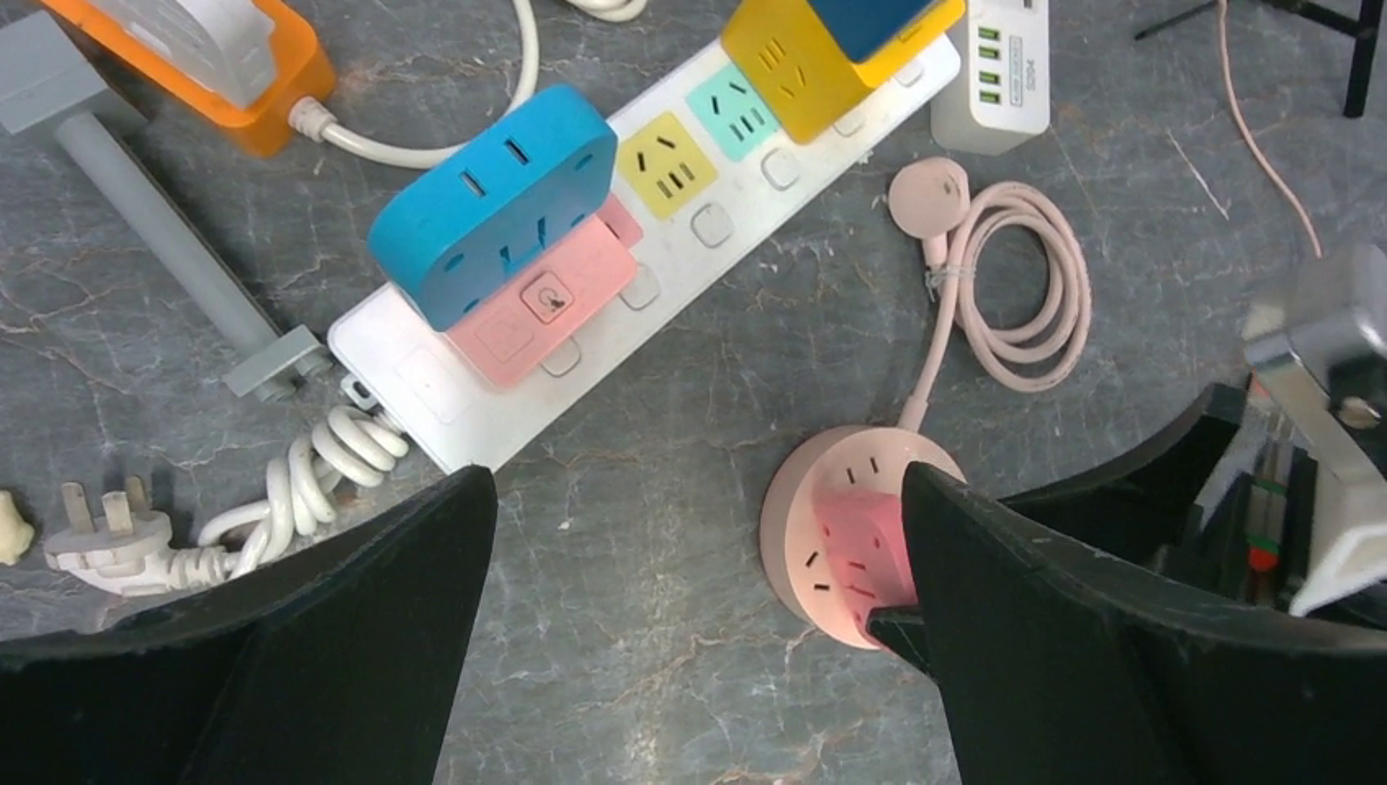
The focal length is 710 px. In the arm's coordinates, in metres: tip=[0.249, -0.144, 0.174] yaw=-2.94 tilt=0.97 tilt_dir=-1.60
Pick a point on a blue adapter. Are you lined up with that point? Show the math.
Blue adapter: at (493, 205)
Spot straight below the gripper: (578, 458)
Gap right in the image ≈ -0.041 m
Gap up in the image ≈ 0.061 m
Image right, in the arm's axes = (cos(yaw), sin(yaw)) = (cos(-2.94), sin(-2.94)) = (-0.980, -0.200)
Image up, in the arm's axes = (-sin(yaw), cos(yaw)) = (0.200, -0.980)
Move = gap right * image right + gap up * image up = -0.041 * (-0.980, -0.200) + 0.061 * (0.200, -0.980) = (0.052, -0.052) m
Target = tip + move = (0.249, -0.144) + (0.052, -0.052) = (0.301, -0.196) m
Distance to move = sqrt(0.052^2 + (-0.052)^2) = 0.074 m
Lined up (within 0.02 m)? 0.074 >= 0.02, so no
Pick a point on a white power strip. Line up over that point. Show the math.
White power strip: at (470, 421)
Spot straight below the gripper: (578, 458)
Gap right in the image ≈ -0.045 m
Gap up in the image ≈ 0.015 m
Image right, in the arm's axes = (cos(yaw), sin(yaw)) = (cos(-2.94), sin(-2.94)) = (-0.980, -0.200)
Image up, in the arm's axes = (-sin(yaw), cos(yaw)) = (0.200, -0.980)
Move = gap right * image right + gap up * image up = -0.045 * (-0.980, -0.200) + 0.015 * (0.200, -0.980) = (0.047, -0.006) m
Target = tip + move = (0.249, -0.144) + (0.047, -0.006) = (0.296, -0.150) m
Distance to move = sqrt(0.047^2 + (-0.006)^2) = 0.047 m
Lined up already (within 0.02 m)? 0.047 >= 0.02, so no
